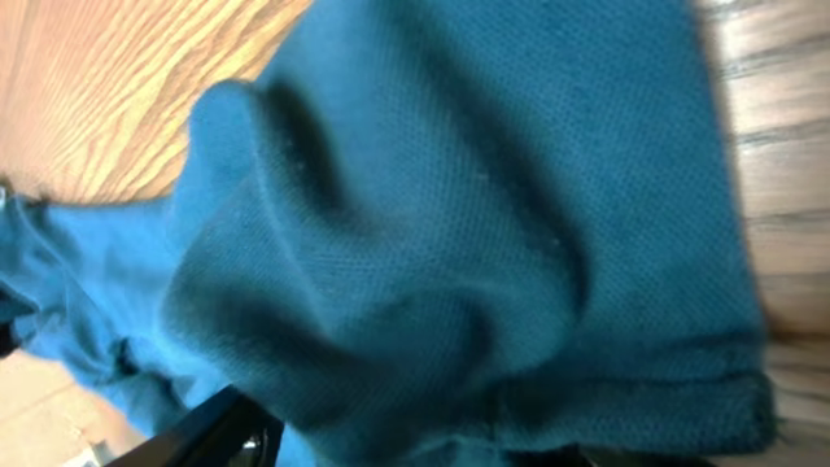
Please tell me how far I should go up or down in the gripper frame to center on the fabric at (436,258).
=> 34 mm up
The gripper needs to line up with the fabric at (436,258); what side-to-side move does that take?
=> 5 mm to the right
